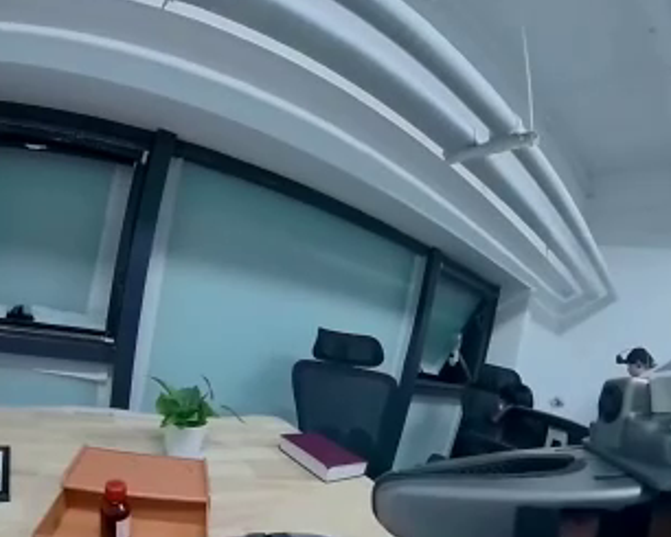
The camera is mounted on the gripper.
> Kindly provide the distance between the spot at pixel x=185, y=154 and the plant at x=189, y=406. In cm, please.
Roughly 108.5 centimetres.
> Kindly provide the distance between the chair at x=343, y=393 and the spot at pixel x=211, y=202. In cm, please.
Roughly 102.5 centimetres.
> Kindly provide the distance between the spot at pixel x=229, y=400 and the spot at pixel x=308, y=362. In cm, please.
Roughly 44.2 centimetres.
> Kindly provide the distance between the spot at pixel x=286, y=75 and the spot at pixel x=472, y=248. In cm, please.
Roughly 142.9 centimetres.
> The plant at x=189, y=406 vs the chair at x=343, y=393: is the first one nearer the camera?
Yes.
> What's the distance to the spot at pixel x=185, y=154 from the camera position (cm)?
Roughly 132.7 centimetres.
